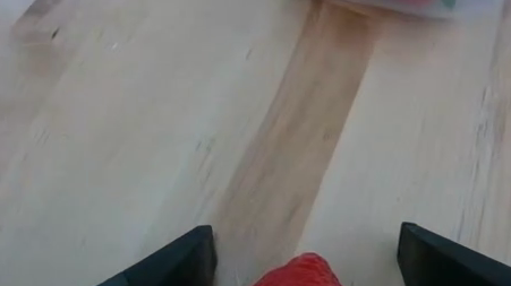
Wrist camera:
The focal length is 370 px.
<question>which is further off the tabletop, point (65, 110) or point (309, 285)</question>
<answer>point (309, 285)</answer>
